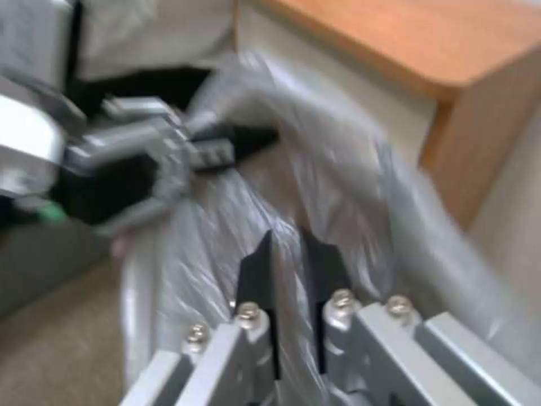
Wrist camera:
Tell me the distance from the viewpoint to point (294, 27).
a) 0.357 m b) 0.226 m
a)
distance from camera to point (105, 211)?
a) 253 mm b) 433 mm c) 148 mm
c)
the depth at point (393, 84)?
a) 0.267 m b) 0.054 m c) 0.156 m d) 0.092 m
a)
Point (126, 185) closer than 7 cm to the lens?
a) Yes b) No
b)
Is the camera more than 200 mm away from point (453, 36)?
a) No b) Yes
b)
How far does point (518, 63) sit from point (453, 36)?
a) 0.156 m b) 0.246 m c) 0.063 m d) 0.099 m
c)
